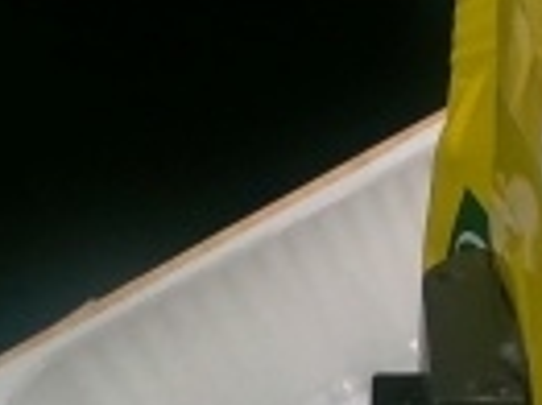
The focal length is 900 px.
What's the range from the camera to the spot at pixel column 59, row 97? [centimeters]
131 cm.

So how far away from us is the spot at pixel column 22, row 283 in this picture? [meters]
1.43 m.

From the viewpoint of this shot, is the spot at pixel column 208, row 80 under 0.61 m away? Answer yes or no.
No.

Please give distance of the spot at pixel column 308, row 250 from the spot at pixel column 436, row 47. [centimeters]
121 cm.

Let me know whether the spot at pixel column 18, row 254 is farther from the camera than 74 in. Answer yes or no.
No.

